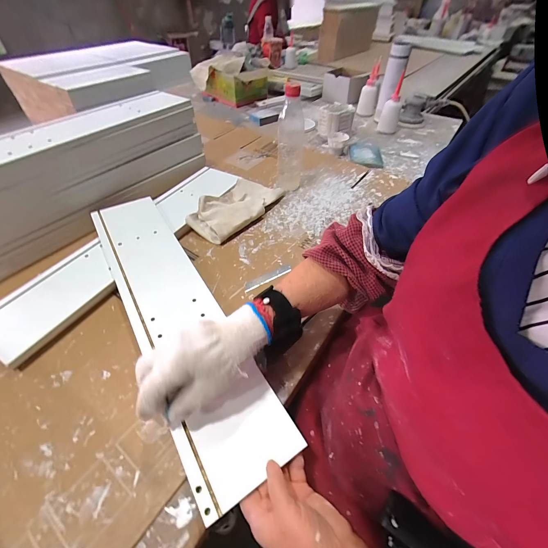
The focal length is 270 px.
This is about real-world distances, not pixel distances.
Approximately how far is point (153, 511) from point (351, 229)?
14.47 inches

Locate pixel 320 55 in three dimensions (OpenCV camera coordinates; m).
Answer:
(0.287, -1.347, 1.678)

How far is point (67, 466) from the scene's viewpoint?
30.4cm

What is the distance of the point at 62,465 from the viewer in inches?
11.94

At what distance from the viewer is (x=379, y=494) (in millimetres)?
278

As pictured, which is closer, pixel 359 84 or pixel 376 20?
pixel 359 84

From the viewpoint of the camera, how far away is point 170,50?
1920mm

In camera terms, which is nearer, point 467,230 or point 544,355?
point 544,355

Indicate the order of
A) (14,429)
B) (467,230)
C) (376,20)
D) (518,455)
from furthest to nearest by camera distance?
(376,20), (14,429), (467,230), (518,455)

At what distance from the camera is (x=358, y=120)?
1016mm

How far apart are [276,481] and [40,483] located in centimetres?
25.8

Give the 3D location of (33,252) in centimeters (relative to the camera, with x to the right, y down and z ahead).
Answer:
(-44.5, -4.0, 50.2)

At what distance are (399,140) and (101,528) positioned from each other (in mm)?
1123

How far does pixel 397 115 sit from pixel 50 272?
1058mm

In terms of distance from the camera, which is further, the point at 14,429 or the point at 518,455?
the point at 14,429

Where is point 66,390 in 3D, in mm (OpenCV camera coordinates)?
(-273, 154, 358)

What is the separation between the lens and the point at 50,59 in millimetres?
1544

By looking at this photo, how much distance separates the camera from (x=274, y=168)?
0.770 meters

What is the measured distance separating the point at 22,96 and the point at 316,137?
206.3 cm

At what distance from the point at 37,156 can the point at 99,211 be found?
5.03 inches

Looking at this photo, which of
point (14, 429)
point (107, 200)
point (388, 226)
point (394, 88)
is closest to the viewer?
point (388, 226)

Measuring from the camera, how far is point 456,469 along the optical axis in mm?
152

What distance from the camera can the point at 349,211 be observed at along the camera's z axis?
0.629 metres
